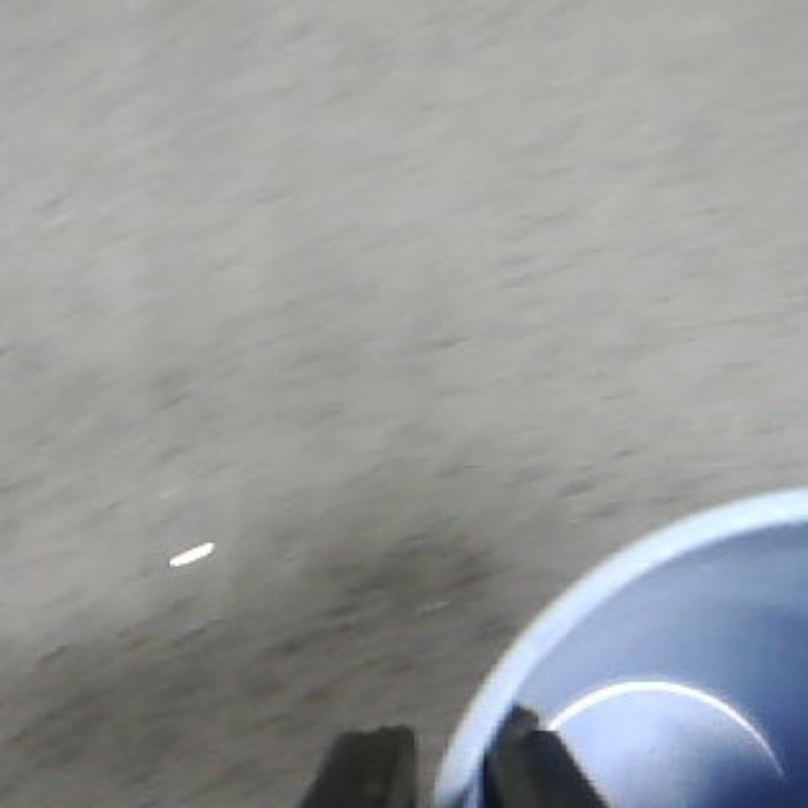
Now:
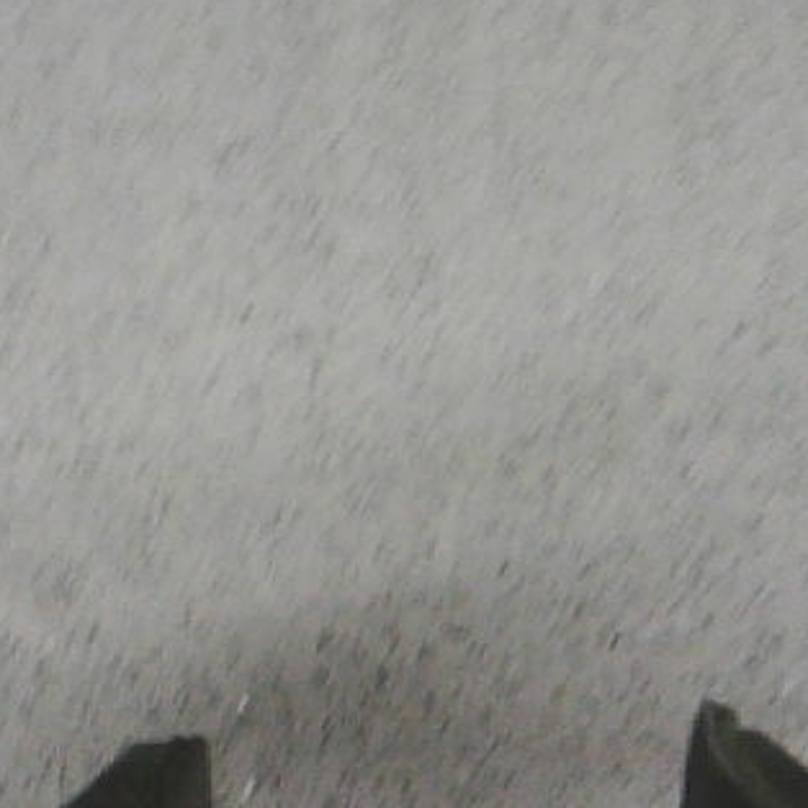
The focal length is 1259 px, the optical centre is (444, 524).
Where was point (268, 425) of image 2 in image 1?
out of view
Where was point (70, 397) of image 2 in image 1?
out of view
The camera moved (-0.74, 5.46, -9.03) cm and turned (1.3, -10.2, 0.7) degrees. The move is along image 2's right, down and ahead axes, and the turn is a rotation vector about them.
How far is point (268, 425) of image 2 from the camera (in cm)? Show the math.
Same point in image 1: out of view, so can't triangulate
Depth ≈ 35.1 cm
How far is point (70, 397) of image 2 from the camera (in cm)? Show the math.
Same point in image 1: out of view, so can't triangulate
Depth ≈ 35.2 cm
